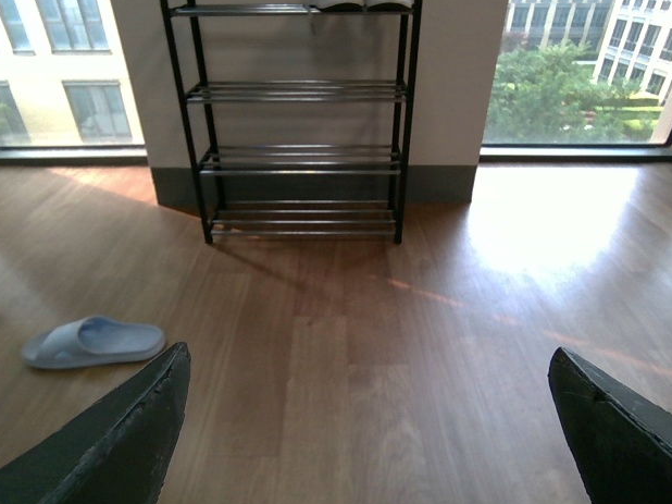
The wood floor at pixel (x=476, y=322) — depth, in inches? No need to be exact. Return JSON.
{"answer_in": 34}
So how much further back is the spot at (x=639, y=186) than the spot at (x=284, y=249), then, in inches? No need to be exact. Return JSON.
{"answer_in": 14}
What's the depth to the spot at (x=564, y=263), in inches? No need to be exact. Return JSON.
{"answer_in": 41}
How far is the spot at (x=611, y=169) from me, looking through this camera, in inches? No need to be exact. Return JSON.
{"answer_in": 63}
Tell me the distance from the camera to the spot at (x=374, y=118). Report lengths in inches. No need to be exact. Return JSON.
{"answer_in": 46}
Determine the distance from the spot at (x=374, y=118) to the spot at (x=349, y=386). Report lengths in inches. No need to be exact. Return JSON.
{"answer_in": 29}
